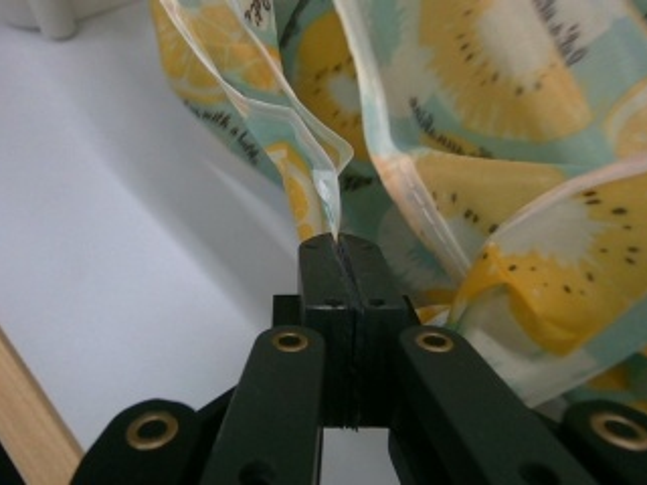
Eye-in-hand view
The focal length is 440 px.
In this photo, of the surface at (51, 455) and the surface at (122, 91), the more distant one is the surface at (122, 91).
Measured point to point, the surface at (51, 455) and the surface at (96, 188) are 94 mm apart.
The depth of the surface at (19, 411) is 133 mm.
